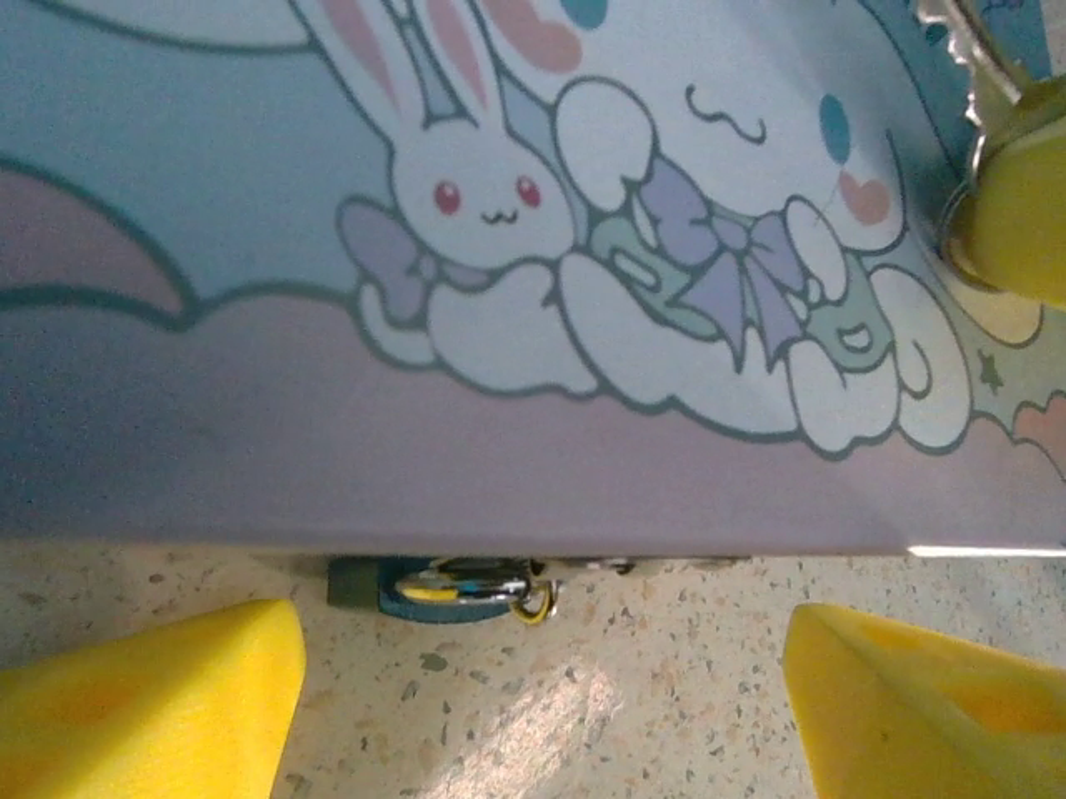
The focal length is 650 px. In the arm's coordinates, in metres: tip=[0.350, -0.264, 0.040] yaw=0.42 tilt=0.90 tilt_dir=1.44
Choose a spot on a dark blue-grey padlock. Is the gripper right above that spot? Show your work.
Dark blue-grey padlock: pixel (437, 586)
Spot straight below the gripper: (457, 623)
Gap right in the image ~ -0.016 m
Gap up in the image ~ 0.007 m
Image right, in the arm's axes = (cos(yaw), sin(yaw)) = (cos(0.42), sin(0.42)) = (0.913, 0.408)
Image up, in the arm's axes = (-sin(yaw), cos(yaw)) = (-0.408, 0.913)
Move = gap right * image right + gap up * image up = -0.016 * (0.913, 0.408) + 0.007 * (-0.408, 0.913) = (-0.017, 0.000) m
Goal = tip + move = (0.350, -0.264) + (-0.017, 0.000) = (0.333, -0.264) m
Length of the move = sqrt((-0.017)**2 + 0.000**2) = 0.017 m
Lined up (within 0.02 m)? 0.017 < 0.02, so yes
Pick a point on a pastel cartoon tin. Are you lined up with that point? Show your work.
Pastel cartoon tin: pixel (250, 416)
Spot straight below the gripper: (457, 623)
Gap right in the image ~ -0.050 m
Gap up in the image ~ 0.017 m
Image right, in the arm's axes = (cos(yaw), sin(yaw)) = (cos(0.42), sin(0.42)) = (0.913, 0.408)
Image up, in the arm's axes = (-sin(yaw), cos(yaw)) = (-0.408, 0.913)
Move = gap right * image right + gap up * image up = -0.050 * (0.913, 0.408) + 0.017 * (-0.408, 0.913) = (-0.053, -0.005) m
Goal = tip + move = (0.350, -0.264) + (-0.053, -0.005) = (0.297, -0.269) m
Length of the move = sqrt((-0.053)**2 + (-0.005)**2) = 0.053 m
Lined up (within 0.02 m)? 0.053 >= 0.02, so no
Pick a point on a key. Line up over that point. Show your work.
Key: pixel (971, 50)
Spot straight below the gripper: (457, 623)
Gap right in the image ~ 0.013 m
Gap up in the image ~ 0.062 m
Image right, in the arm's axes = (cos(yaw), sin(yaw)) = (cos(0.42), sin(0.42)) = (0.913, 0.408)
Image up, in the arm's axes = (-sin(yaw), cos(yaw)) = (-0.408, 0.913)
Move = gap right * image right + gap up * image up = 0.013 * (0.913, 0.408) + 0.062 * (-0.408, 0.913) = (-0.013, 0.062) m
Goal = tip + move = (0.350, -0.264) + (-0.013, 0.062) = (0.337, -0.202) m
Length of the move = sqrt((-0.013)**2 + 0.062**2) = 0.063 m
Lined up before moving (within 0.02 m)? 0.063 >= 0.02, so no
